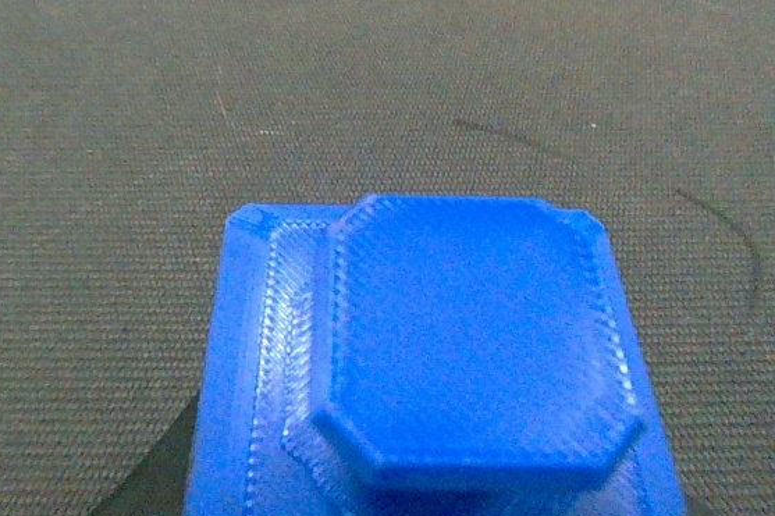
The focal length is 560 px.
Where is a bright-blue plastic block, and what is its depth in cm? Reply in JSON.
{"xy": [429, 388], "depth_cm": 5.4}
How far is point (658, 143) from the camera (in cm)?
19.0
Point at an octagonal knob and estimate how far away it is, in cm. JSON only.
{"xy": [472, 369], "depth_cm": 5.5}
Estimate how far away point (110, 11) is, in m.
0.237
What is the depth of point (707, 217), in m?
0.170
